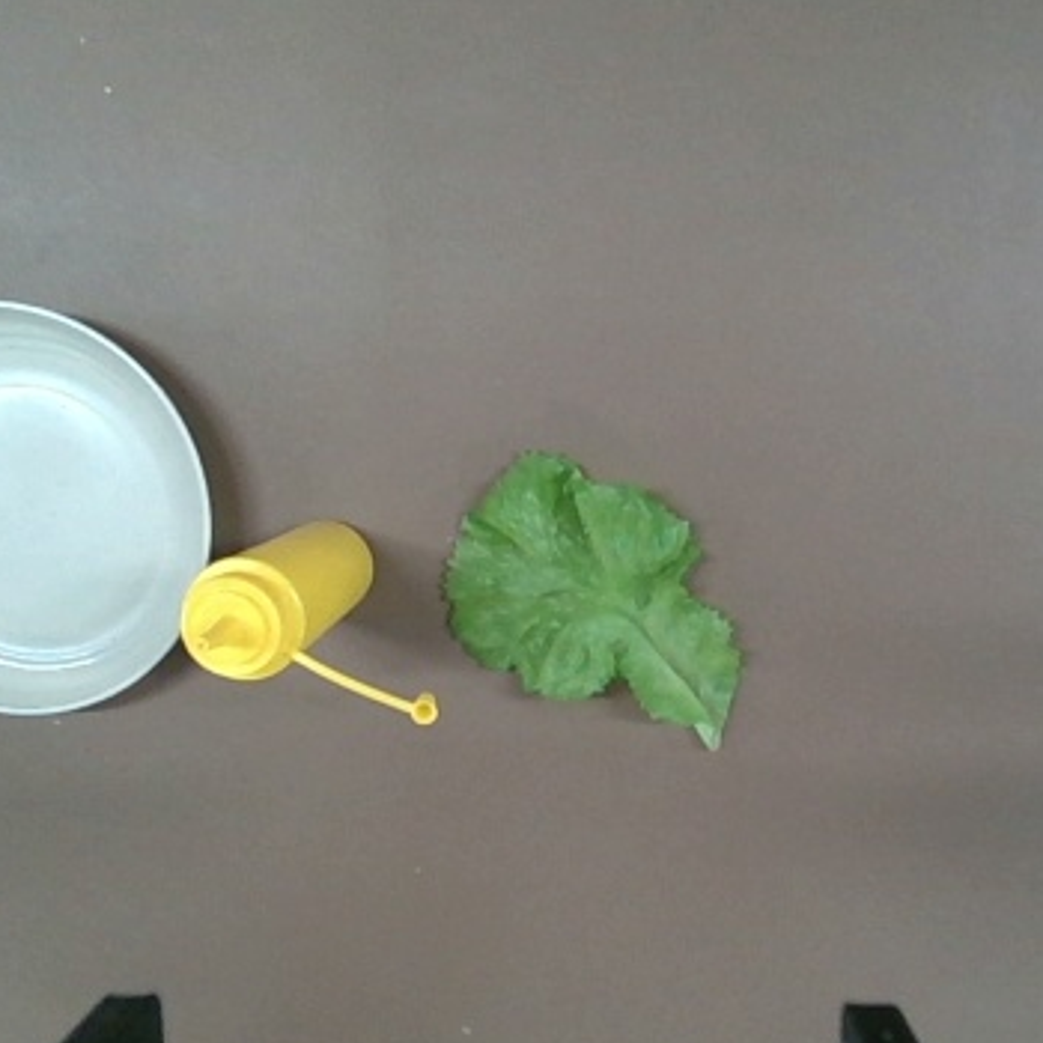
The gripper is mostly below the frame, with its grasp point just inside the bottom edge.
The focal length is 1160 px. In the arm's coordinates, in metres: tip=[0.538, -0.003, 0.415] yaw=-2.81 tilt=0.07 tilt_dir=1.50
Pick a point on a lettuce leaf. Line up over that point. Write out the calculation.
Lettuce leaf: pixel (570, 567)
Where the gripper would land: (580, 586)
Gap right in the picture ≈ -0.005 m
Gap up in the picture ≈ 0.010 m
Picture right, in the arm's axes = (cos(yaw), sin(yaw)) = (cos(-2.81), sin(-2.81)) = (-0.946, -0.326)
Picture up, in the arm's axes = (-sin(yaw), cos(yaw)) = (0.326, -0.946)
Move = gap right × picture right + gap up × picture up = -0.005 × (-0.946, -0.326) + 0.010 × (0.326, -0.946) = (0.008, -0.008) m
Goal = tip + move = (0.538, -0.003) + (0.008, -0.008) = (0.546, -0.011) m
Length of the move = √(0.008² + (-0.008)²) = 0.011 m
Lined up before the move (within 0.02 m)? 0.011 < 0.02, so yes
